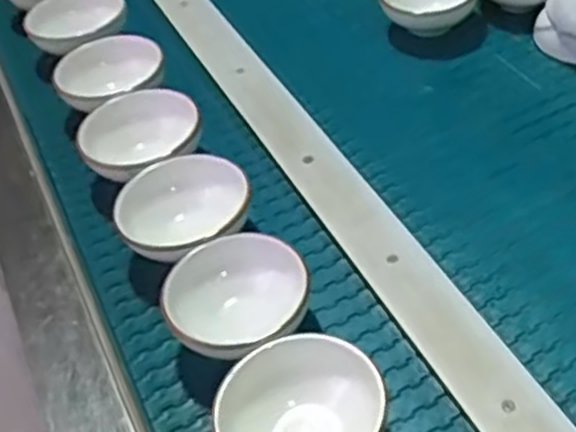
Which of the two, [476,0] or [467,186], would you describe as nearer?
[467,186]

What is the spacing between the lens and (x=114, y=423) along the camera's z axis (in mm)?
520

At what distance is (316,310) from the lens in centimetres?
60.4

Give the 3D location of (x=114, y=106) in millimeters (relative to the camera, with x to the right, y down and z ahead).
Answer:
(-164, -105, 762)

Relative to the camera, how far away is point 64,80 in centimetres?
82.3

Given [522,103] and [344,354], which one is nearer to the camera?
[344,354]

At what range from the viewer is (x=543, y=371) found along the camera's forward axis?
53.5 cm

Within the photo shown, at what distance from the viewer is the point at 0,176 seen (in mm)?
747

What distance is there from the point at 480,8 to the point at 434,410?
1.637 ft

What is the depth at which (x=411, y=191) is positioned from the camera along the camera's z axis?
68.4 cm

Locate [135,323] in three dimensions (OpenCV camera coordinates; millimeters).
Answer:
(-118, 84, 624)

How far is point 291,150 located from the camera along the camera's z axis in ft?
2.44

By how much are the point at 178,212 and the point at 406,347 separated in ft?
0.80

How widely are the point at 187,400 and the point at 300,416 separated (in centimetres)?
9.7

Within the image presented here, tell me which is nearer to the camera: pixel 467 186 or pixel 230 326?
pixel 230 326

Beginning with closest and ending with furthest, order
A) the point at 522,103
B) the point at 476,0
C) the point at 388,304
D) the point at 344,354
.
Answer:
1. the point at 344,354
2. the point at 388,304
3. the point at 522,103
4. the point at 476,0

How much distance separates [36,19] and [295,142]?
0.39 m

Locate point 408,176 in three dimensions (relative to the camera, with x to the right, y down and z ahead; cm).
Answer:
(11.0, -3.6, 69.5)

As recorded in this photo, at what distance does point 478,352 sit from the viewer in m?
0.55

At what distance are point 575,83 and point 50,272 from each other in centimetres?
52.3

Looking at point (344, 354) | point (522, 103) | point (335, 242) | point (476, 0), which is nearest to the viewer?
point (344, 354)

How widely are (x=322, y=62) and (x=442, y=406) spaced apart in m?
0.45

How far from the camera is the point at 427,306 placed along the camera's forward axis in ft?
1.92
